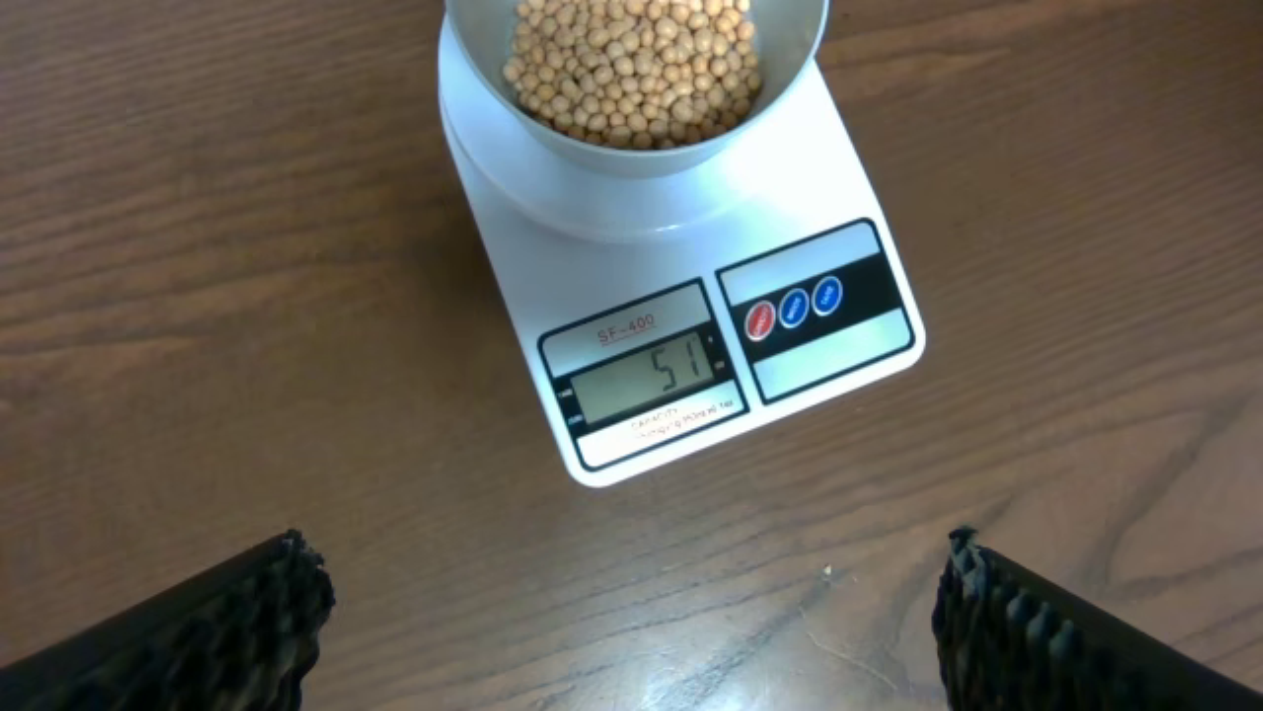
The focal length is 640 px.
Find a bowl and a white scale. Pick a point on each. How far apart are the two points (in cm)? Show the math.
Bowl: pixel (616, 164), depth ≈ 20.1 cm
White scale: pixel (707, 295), depth ≈ 25.3 cm
Gap across the image ≈ 4.9 cm
Depth gap = 25.3 - 20.1 = 5.2 cm
Straight-line distance = √(gap across the image² + depth gap²) = √(4.9² + 5.2²) = 7.1 cm
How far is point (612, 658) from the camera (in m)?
0.249
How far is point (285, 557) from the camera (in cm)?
8.5
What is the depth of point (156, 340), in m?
0.253
